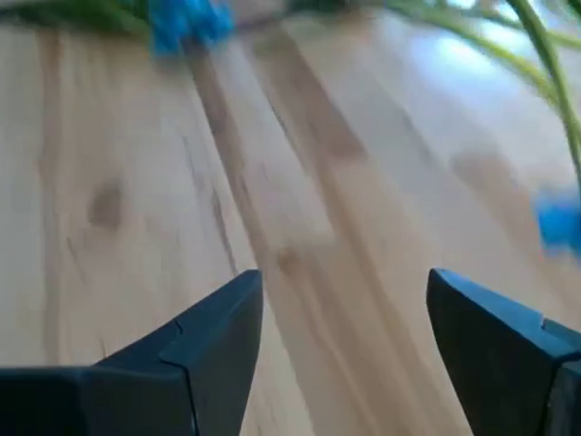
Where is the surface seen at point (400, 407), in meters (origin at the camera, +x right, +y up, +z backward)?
(0.044, -0.076, -0.155)

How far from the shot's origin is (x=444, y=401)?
156mm

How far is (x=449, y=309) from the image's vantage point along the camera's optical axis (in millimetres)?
89

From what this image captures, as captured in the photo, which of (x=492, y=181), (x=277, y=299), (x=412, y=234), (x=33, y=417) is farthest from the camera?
(x=492, y=181)

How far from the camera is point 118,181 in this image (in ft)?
0.75

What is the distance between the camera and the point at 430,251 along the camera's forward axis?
200 millimetres

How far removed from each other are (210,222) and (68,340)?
82mm

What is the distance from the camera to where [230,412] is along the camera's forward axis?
7.9 centimetres

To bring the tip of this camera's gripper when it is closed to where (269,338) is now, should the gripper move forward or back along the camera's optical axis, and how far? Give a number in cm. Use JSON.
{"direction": "forward", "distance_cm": 6.4}

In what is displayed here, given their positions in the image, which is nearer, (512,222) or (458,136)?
(512,222)

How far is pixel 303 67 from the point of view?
30.3 cm

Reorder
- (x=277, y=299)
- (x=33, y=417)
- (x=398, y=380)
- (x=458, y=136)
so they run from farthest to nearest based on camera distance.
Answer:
(x=458, y=136), (x=277, y=299), (x=398, y=380), (x=33, y=417)

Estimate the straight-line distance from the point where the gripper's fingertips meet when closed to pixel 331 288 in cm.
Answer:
8.0

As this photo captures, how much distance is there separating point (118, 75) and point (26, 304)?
0.18 m

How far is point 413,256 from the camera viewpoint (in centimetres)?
19.8

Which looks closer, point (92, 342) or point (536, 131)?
point (92, 342)

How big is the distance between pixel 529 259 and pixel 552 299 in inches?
0.91

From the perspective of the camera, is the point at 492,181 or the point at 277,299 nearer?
the point at 277,299

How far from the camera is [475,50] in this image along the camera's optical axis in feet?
1.07

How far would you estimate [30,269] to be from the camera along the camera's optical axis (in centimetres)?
19.3

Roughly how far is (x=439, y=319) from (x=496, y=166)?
0.595ft

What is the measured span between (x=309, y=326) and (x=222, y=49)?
23.9cm

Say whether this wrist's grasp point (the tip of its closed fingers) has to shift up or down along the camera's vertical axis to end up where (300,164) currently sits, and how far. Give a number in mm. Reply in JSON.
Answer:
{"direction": "up", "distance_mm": 51}

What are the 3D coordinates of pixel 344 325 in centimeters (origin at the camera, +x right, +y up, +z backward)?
(2.5, -4.8, -17.6)

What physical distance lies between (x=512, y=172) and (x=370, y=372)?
0.16 m

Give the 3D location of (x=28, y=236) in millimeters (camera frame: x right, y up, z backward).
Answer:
(-131, -9, -204)

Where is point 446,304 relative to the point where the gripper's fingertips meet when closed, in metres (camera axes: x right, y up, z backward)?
(0.019, -0.002, 0.018)
